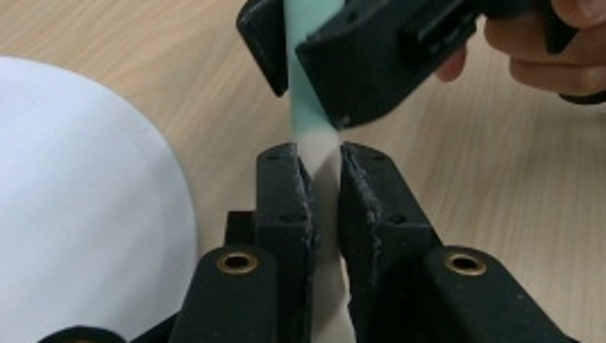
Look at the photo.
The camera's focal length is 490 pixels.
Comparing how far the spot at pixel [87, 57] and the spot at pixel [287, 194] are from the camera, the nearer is the spot at pixel [287, 194].
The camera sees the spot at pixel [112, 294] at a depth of 6.8 inches.
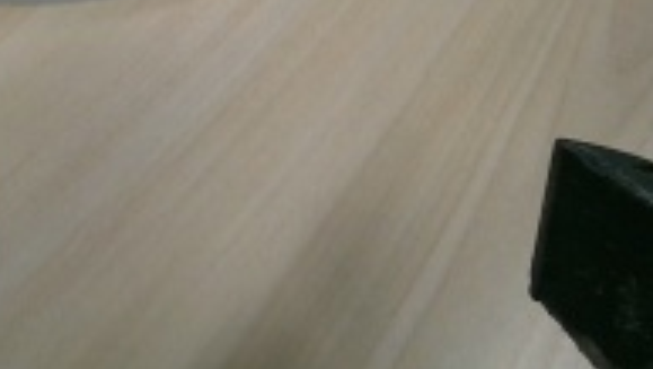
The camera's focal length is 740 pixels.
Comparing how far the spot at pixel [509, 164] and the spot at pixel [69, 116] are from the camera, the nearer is the spot at pixel [69, 116].
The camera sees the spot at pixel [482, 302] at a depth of 6.3 inches.
